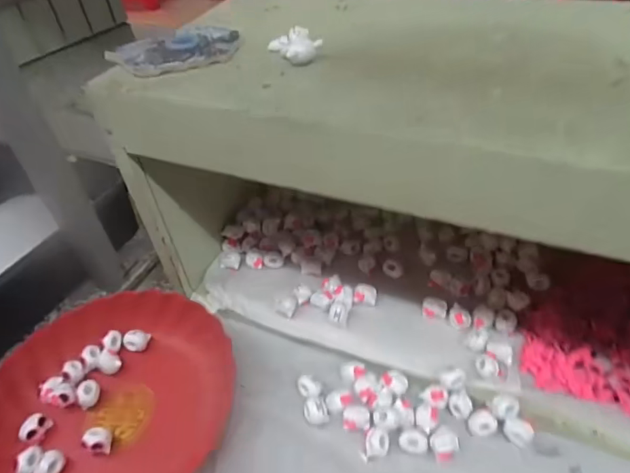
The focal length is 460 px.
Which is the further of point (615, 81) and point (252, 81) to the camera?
point (252, 81)

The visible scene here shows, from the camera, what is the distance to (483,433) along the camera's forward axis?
16.63 inches

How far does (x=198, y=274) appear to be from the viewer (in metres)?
0.579

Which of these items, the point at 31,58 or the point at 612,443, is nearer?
the point at 612,443

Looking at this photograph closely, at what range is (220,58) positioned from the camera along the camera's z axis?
0.395 m

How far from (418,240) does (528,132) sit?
1.012 ft

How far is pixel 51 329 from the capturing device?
530 mm

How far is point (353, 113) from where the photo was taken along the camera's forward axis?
315 millimetres

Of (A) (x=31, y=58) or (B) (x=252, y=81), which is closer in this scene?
(B) (x=252, y=81)

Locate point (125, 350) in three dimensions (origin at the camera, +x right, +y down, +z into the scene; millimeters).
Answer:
(-212, 127, 530)

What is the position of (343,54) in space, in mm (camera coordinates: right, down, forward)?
(24, -151, 380)

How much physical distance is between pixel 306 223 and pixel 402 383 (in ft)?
0.816

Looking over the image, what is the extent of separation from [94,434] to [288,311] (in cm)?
21.9

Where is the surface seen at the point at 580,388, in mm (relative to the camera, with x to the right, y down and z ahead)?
(249, 142, 432)

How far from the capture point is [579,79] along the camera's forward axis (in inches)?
12.37

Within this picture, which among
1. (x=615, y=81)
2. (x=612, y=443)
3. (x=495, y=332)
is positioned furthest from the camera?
(x=495, y=332)

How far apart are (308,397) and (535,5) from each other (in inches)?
17.09

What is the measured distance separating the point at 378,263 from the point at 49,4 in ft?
3.890

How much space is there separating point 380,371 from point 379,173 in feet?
0.793

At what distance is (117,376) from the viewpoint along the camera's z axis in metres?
0.513

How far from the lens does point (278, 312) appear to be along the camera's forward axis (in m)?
0.524

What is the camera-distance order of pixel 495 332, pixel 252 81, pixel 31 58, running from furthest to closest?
pixel 31 58 → pixel 495 332 → pixel 252 81

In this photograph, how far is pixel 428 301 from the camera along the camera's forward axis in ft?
1.683
